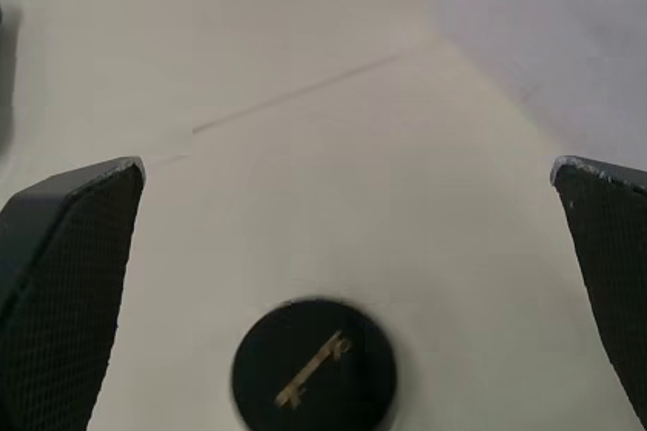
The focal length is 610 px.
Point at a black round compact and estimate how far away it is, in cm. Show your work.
Position in the image: (313, 365)
Endpoints: (231, 385), (396, 385)
Apparent size = 396 - 231 = 165 px
True size ≈ 5.1 cm
Depth = focal length * true size / apparent size = 610 * 5.1 / 165 = 18.9 cm
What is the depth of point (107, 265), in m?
0.083
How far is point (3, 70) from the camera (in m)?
0.413
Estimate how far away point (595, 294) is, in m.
0.088
